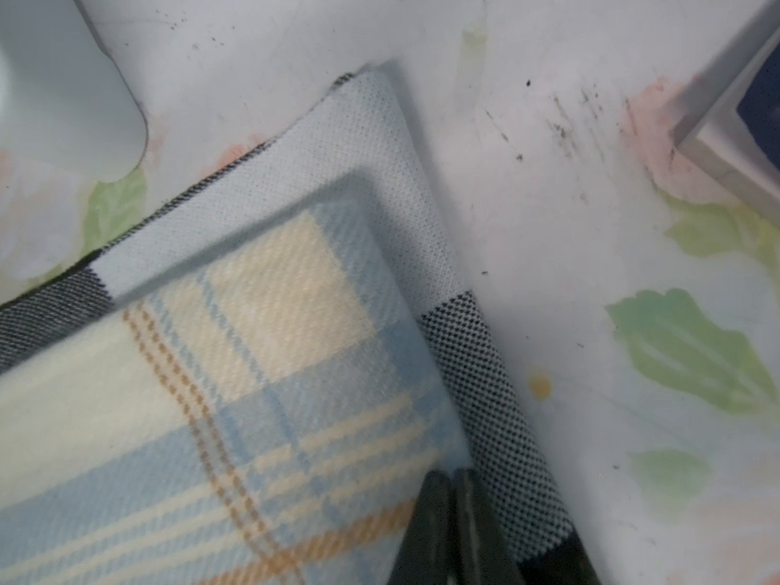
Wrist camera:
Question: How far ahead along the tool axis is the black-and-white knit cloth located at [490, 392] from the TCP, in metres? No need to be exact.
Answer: about 0.02 metres

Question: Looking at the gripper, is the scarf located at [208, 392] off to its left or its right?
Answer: left

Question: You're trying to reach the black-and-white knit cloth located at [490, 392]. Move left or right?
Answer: right

